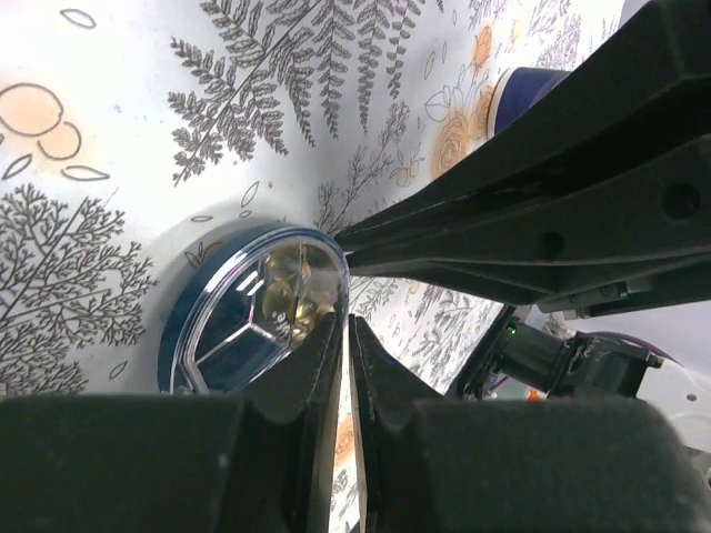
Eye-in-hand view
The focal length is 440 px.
I want to know how far the point at (364, 121) is from the camera. I need it in inches.
=> 6.5 inches
how far away is the point at (539, 203) from the camera in this shot
I need it in inches.
=> 4.6 inches
How far away does the point at (369, 376) sit from the point where this was shot (inches)?
=> 3.6 inches
